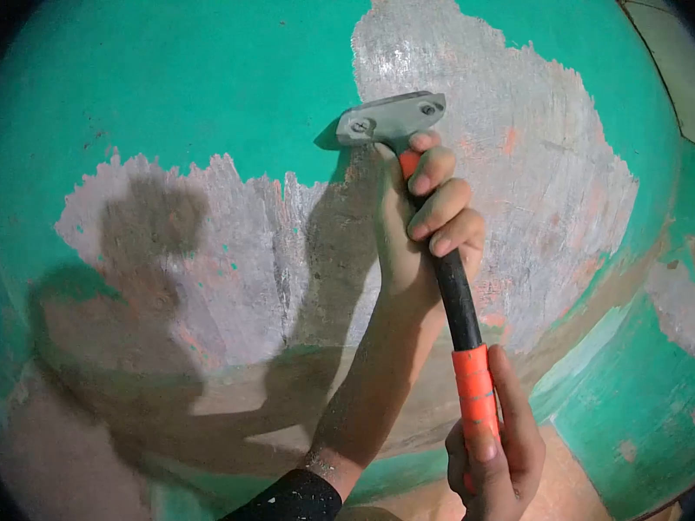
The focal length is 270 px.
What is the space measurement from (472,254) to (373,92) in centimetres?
15.7

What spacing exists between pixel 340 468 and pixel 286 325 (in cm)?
18.4

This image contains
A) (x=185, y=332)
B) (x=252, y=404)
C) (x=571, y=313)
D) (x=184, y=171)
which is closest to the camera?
(x=184, y=171)

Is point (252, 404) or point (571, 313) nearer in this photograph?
point (252, 404)

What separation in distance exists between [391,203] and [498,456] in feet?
0.58

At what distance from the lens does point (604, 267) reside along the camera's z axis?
467 mm

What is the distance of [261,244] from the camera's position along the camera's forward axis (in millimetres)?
245

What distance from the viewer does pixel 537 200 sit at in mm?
298

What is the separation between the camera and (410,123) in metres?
0.18

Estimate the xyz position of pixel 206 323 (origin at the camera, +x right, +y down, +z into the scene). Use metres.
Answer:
(-0.164, 0.072, 0.274)

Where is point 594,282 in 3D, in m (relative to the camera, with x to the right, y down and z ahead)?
(0.668, 0.051, 0.490)

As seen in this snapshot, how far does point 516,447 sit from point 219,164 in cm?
30.4

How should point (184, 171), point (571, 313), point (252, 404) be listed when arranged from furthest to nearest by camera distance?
point (571, 313)
point (252, 404)
point (184, 171)

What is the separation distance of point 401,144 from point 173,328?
31.0cm

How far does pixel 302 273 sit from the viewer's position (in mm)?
274

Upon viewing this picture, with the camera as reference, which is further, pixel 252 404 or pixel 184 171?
pixel 252 404

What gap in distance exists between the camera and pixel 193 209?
0.21m

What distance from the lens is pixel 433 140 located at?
167 mm

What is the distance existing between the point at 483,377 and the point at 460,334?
1.24 inches

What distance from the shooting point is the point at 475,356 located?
13.7 cm

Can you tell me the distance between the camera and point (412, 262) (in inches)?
6.69

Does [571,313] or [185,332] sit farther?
[571,313]

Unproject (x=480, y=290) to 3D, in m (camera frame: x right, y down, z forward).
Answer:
(0.194, 0.042, 0.356)
